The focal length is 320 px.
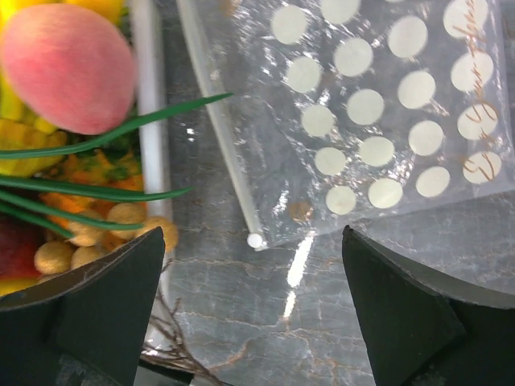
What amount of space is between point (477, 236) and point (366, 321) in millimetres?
254

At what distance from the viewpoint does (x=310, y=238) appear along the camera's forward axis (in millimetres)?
332

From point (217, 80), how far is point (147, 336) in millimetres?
241

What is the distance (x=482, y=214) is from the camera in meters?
0.30

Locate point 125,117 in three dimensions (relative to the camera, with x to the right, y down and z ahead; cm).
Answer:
(-9.1, -5.3, 21.8)

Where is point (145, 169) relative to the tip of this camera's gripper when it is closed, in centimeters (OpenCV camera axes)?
(-8.1, -3.9, 8.6)

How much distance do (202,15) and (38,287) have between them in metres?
0.29

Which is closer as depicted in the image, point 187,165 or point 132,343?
point 132,343

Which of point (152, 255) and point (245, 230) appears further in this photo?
point (245, 230)

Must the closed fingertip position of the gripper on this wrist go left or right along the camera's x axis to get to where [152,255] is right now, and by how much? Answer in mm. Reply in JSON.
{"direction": "left", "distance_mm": 42}

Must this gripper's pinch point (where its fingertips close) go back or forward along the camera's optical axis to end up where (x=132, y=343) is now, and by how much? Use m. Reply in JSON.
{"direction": "back", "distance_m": 0.038}

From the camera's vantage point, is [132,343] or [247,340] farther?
[247,340]

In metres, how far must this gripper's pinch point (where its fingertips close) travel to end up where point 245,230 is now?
0.20

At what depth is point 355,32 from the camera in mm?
289

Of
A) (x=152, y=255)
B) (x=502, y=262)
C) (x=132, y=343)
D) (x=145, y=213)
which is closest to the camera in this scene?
(x=132, y=343)

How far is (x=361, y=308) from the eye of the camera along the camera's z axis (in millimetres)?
126

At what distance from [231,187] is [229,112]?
0.257ft

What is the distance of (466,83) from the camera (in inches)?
11.09

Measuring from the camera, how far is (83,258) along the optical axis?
229 millimetres

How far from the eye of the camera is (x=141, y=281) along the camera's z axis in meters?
0.12

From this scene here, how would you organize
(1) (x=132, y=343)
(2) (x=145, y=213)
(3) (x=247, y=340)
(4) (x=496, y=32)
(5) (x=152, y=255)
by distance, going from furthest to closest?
1. (3) (x=247, y=340)
2. (4) (x=496, y=32)
3. (2) (x=145, y=213)
4. (5) (x=152, y=255)
5. (1) (x=132, y=343)

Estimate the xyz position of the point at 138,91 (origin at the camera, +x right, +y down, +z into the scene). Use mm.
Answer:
(-82, -72, 220)

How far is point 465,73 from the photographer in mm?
280

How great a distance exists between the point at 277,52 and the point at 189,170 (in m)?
0.15

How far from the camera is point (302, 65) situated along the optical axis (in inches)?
11.90

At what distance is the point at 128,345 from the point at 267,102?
25.8 cm

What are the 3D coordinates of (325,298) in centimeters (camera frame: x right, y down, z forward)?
(7.6, 11.4, 34.1)
